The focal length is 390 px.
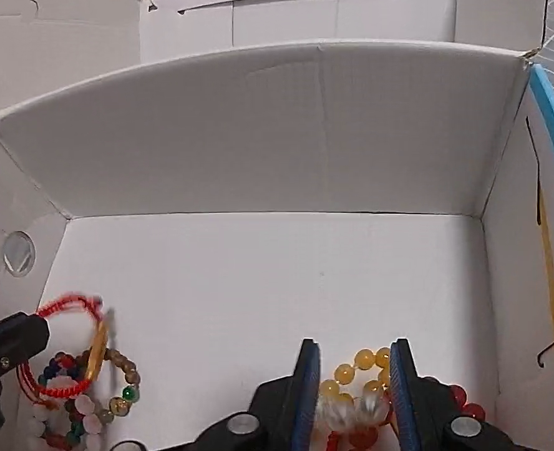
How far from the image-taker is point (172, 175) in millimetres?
239

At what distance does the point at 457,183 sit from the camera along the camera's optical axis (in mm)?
201

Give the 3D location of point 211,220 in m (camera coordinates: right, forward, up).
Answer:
(-0.045, 0.263, 0.004)

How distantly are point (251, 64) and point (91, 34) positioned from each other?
259 millimetres

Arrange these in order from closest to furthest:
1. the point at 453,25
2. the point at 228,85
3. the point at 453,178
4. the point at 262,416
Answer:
the point at 262,416 → the point at 228,85 → the point at 453,178 → the point at 453,25

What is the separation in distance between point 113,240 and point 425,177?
0.735ft

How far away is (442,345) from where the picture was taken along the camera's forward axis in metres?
0.18

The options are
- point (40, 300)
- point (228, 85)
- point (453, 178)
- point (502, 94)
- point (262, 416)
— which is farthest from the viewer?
point (40, 300)

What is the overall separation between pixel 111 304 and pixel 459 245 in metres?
0.23

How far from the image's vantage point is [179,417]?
193 mm

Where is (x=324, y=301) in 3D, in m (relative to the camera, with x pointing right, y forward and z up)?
(0.026, 0.212, -0.042)

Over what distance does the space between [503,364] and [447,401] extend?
0.11 m

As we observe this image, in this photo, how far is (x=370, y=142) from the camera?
7.47 inches

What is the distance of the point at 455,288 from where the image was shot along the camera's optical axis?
19.7 centimetres

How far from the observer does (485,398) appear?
159 mm

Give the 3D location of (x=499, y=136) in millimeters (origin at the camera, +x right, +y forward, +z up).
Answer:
(108, 165, 47)

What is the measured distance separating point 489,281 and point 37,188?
13.08 inches

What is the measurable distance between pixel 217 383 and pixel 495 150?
196mm

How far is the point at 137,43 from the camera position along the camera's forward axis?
1.296 ft

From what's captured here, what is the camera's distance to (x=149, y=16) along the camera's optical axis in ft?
1.26

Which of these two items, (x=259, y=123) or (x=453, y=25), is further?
(x=453, y=25)

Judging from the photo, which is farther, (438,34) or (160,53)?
(160,53)

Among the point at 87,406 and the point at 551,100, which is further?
the point at 87,406
